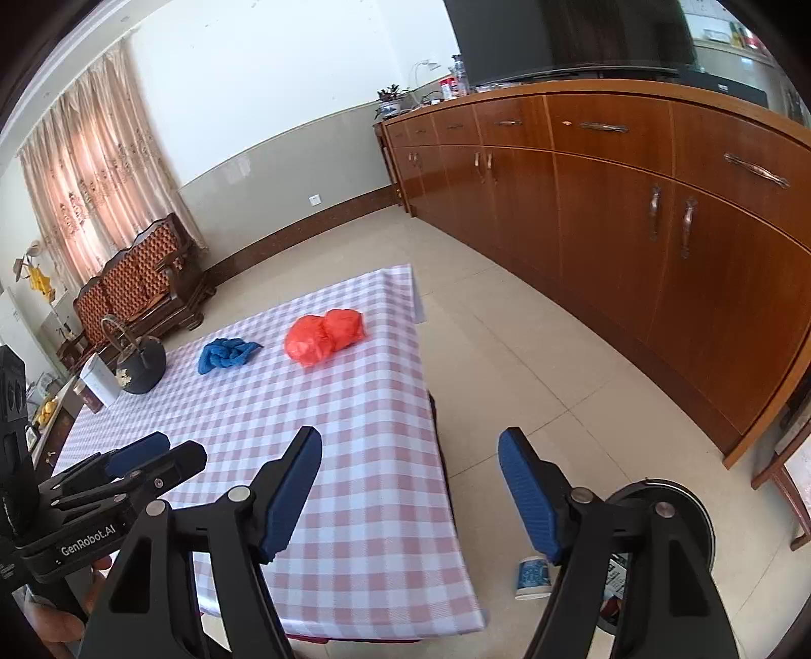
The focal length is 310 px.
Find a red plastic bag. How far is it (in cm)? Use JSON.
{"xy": [314, 337], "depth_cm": 36.4}
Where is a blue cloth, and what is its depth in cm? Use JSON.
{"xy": [223, 353], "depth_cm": 44.1}
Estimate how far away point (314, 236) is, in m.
2.52
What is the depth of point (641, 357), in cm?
70.5
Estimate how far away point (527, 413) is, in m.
0.76
